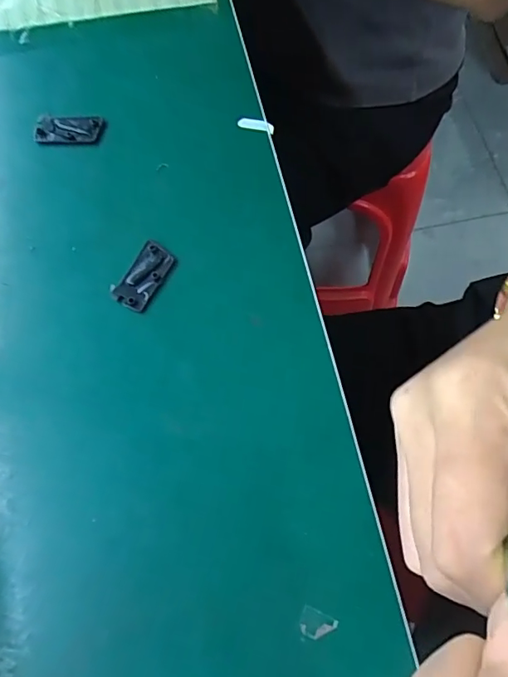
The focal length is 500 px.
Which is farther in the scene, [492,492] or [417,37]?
[417,37]

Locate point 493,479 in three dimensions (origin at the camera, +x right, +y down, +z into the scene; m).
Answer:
(0.060, 0.035, 0.124)

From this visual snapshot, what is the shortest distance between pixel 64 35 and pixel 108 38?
2.5 centimetres

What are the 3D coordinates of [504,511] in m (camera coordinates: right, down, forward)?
(0.062, 0.043, 0.122)

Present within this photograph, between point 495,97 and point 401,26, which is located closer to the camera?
point 401,26

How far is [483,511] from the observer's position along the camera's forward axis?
0.401 feet

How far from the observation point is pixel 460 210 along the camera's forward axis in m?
1.113

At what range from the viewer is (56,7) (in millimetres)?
295

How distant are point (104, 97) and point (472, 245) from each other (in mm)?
1005

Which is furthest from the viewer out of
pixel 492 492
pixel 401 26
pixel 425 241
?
pixel 425 241

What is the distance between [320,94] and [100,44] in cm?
25.7

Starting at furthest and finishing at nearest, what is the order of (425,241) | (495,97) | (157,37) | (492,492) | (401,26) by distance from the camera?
(495,97) > (425,241) > (401,26) > (157,37) > (492,492)

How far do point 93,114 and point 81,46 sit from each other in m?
0.053

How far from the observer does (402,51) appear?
0.454 metres

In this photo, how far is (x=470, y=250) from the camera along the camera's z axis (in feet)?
3.599

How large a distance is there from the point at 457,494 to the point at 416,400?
33 mm

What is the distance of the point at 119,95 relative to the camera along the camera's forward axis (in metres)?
0.274

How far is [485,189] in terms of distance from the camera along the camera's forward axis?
1.128m

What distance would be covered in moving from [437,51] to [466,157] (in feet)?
2.465

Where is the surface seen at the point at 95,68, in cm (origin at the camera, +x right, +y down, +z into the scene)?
(-8.9, -15.2, 28.0)

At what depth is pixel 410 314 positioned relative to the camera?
48.7 centimetres

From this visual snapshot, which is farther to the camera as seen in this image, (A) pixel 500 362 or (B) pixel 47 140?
(B) pixel 47 140

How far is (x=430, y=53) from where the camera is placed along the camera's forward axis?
18.26 inches
